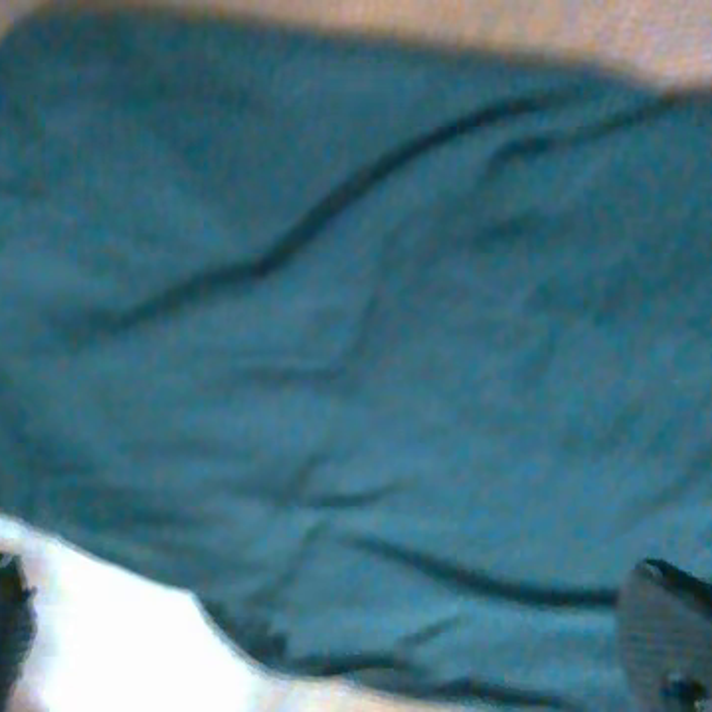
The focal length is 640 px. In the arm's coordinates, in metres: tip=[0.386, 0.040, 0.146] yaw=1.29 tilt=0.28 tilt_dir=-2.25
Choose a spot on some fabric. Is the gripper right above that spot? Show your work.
Fabric: pixel (402, 333)
Spot straight below the gripper: (435, 321)
Error right in the picture ~ -0.012 m
Error up in the picture ~ -0.006 m
Picture right, in the arm's axes = (cos(yaw), sin(yaw)) = (cos(1.29), sin(1.29)) = (0.277, 0.961)
Picture up, in the arm's axes = (-sin(yaw), cos(yaw)) = (-0.961, 0.277)
Move = error right * picture right + error up * picture up = -0.012 * (0.277, 0.961) + (-0.006) * (-0.961, 0.277) = (0.002, -0.013) m
Target = tip + move = (0.386, 0.040) + (0.002, -0.013) = (0.388, 0.027) m
Distance to move = sqrt(0.002**2 + (-0.013)**2) = 0.013 m
Lined up (within 0.02 m)? 0.013 < 0.02, so yes
